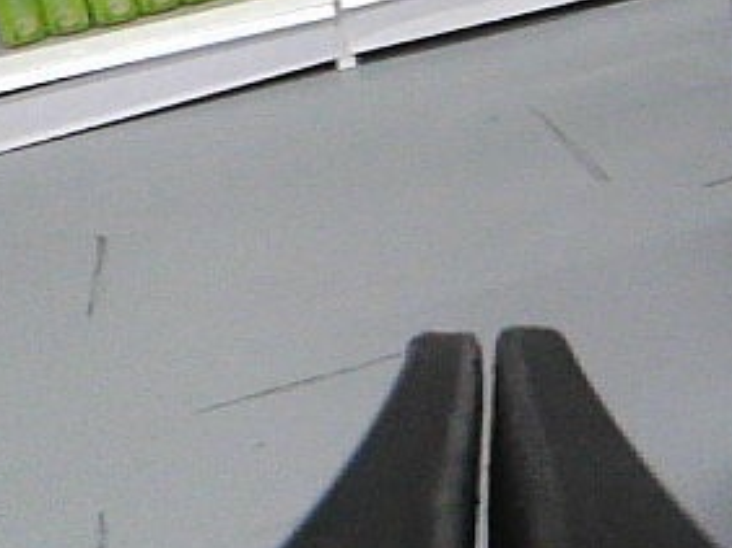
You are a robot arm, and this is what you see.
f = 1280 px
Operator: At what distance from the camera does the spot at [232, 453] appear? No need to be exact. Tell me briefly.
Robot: The spot at [232, 453] is at a depth of 1.7 m.
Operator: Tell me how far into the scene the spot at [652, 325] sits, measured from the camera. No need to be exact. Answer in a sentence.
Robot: The camera is separated from the spot at [652, 325] by 1.8 m.
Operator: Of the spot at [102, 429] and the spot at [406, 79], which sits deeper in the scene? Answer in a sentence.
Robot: Of the spot at [102, 429] and the spot at [406, 79], the camera is farther from the spot at [406, 79].
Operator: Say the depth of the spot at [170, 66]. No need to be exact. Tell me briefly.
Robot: The depth of the spot at [170, 66] is 2.8 m.
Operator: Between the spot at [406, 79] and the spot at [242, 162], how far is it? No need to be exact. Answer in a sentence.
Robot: As the crow flies, the spot at [242, 162] to the spot at [406, 79] is 0.4 m.
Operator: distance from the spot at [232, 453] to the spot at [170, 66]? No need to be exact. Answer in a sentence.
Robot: distance from the spot at [232, 453] to the spot at [170, 66] is roughly 1.3 m
